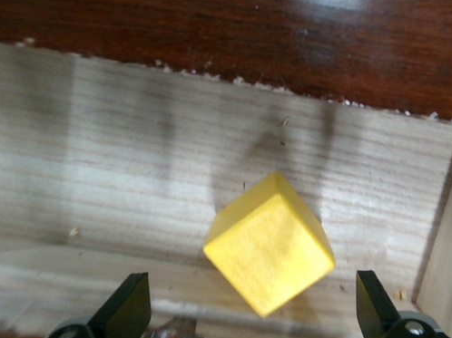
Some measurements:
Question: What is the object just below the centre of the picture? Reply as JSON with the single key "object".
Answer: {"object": "yellow block"}

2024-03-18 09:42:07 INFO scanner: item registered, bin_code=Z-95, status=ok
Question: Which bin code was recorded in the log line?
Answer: The recorded bin code was Z-95.

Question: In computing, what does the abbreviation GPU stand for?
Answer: GPU stands for graphics processing unit.

Question: image from the wrist: is it up or down to get on the yellow block at pixel column 270, row 242
Answer: Up

Question: distance left right from fingers to the yellow block at pixel column 270, row 242?
Answer: Right: 0.3 in

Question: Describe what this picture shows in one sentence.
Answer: A yellow block sits on a pale wooden surface beside a dark reddish-brown wooden edge, with two black gripper fingers at the bottom of the view.

Question: How far in the gripper's pointing direction does the yellow block at pixel column 270, row 242 lie beyond the fingertips?
Answer: 0.3 in

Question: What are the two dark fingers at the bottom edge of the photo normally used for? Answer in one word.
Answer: Grasping

